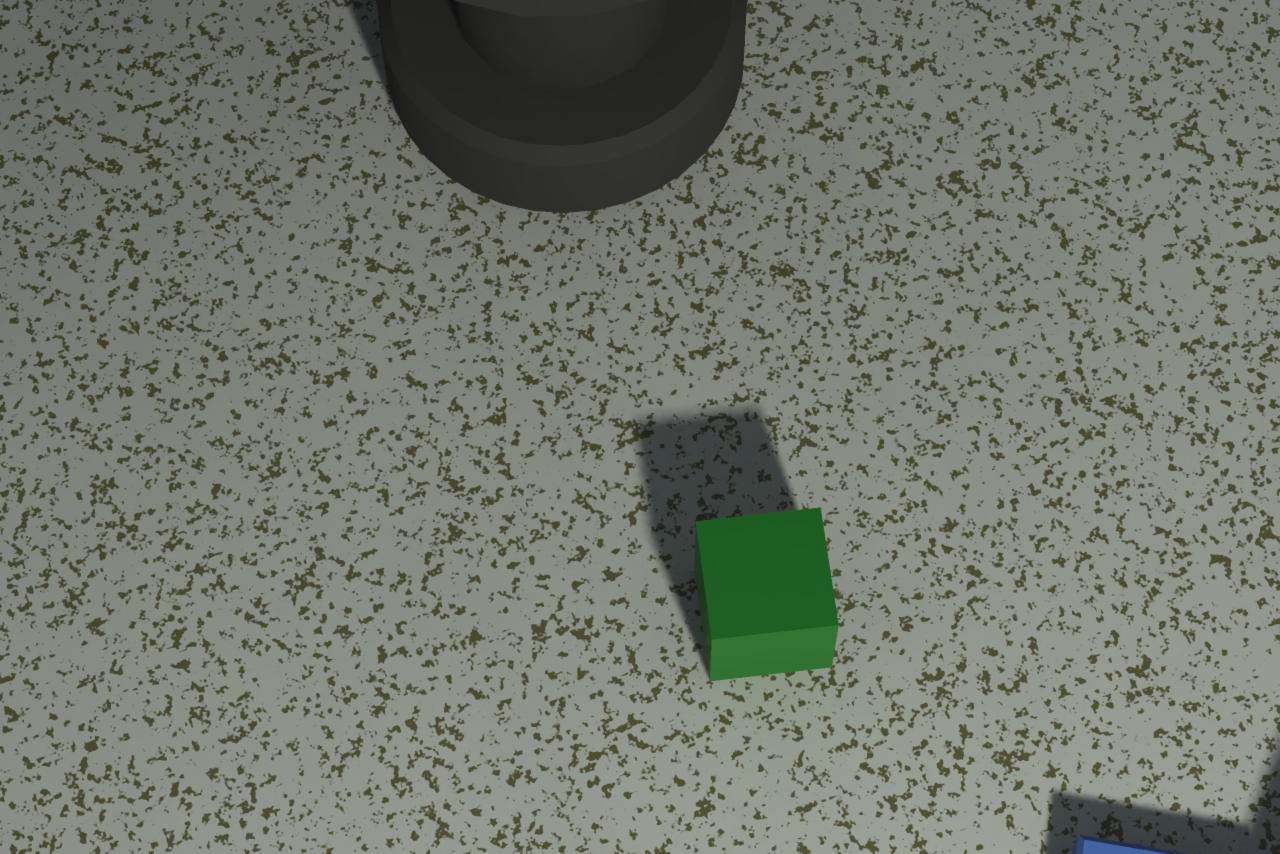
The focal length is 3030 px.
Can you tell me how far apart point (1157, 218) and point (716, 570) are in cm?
17.4

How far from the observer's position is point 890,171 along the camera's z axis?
0.852m

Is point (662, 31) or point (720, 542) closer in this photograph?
point (720, 542)

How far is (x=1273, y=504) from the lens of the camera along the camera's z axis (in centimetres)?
81.1

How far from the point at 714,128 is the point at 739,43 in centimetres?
2.6

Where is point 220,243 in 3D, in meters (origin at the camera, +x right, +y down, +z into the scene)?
(-0.117, -0.051, 0.844)

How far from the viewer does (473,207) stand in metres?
0.848

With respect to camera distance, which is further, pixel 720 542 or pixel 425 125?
pixel 425 125

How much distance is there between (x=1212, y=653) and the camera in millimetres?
794

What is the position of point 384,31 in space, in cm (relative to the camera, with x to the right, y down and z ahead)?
(-7.0, -10.9, 83.4)

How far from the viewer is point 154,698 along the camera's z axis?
790 millimetres

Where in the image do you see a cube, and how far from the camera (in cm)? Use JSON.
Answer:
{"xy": [765, 594], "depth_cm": 76.7}

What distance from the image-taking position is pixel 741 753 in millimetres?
784

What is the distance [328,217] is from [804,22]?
148 mm

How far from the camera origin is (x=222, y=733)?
0.786 meters

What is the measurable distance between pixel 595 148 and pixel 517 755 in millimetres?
164

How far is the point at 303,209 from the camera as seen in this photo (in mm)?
848
